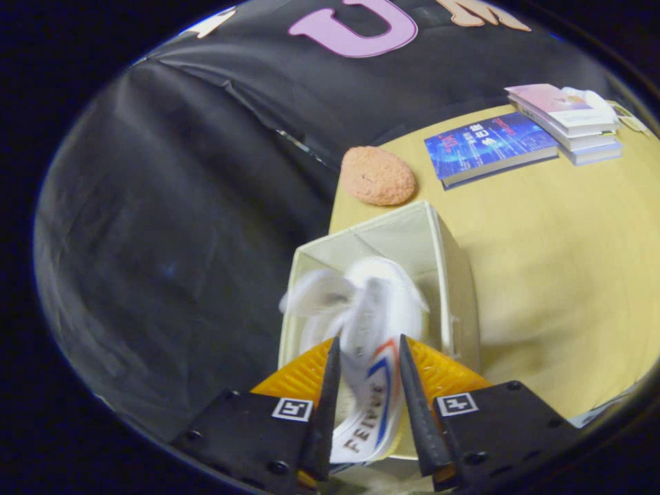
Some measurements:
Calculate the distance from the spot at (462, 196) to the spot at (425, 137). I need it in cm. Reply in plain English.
distance from the spot at (462, 196) to the spot at (425, 137) is roughly 28.5 centimetres
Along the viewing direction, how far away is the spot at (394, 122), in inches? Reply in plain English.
The estimated depth of the spot at (394, 122) from the camera is 23.9 inches.
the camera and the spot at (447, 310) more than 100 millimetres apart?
yes
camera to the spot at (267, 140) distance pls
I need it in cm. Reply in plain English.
From the viewpoint of this photo, the spot at (267, 140) is 65.9 centimetres away.
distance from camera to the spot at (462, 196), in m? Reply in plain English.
From the viewpoint of this photo, the spot at (462, 196) is 0.344 metres away.
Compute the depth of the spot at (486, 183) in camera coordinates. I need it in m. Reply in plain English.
The distance between the lens and the spot at (486, 183) is 0.317 metres.
